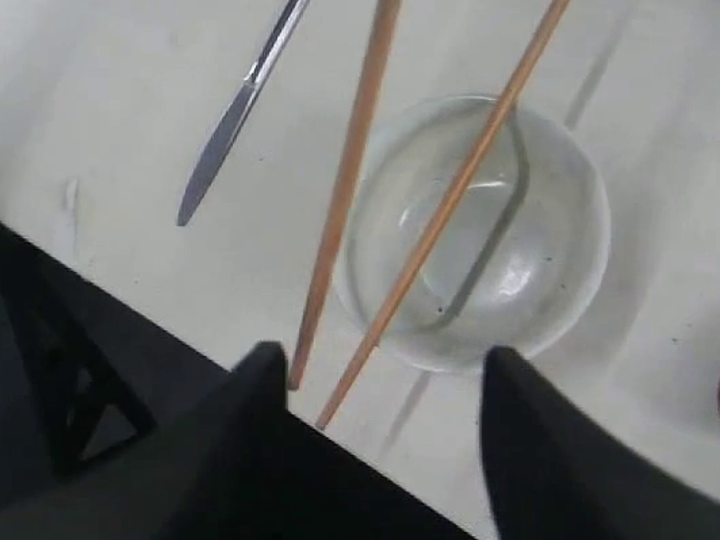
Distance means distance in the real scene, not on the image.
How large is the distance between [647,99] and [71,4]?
1.371ft

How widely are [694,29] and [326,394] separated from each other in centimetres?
26.2

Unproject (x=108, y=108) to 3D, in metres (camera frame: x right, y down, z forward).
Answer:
(-0.175, -0.112, 0.463)

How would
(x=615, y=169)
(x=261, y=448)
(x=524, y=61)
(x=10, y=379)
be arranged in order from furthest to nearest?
(x=10, y=379) → (x=615, y=169) → (x=524, y=61) → (x=261, y=448)

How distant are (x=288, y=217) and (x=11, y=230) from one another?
225 millimetres

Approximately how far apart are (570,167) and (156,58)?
303 millimetres

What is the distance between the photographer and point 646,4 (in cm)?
33.4

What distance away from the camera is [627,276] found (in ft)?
1.02

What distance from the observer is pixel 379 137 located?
316 mm

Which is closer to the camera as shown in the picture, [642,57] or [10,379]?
[642,57]

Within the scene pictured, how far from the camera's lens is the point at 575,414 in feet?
0.30

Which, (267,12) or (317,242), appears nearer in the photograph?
(317,242)

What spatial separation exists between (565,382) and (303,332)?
0.451 feet

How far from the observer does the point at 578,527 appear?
0.237 ft

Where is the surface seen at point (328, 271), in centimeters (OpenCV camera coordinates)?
(-1.8, 0.1, 36.9)

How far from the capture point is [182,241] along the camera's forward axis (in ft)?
1.37

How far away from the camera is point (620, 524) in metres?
0.07

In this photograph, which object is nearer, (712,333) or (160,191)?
(712,333)

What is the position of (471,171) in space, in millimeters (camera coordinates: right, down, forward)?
(49, -44, 291)

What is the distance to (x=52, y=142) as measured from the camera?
18.84 inches

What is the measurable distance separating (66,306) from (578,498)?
509 millimetres

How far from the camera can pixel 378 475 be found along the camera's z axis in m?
0.34

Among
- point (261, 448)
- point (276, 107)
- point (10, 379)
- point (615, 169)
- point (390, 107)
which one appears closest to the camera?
point (261, 448)
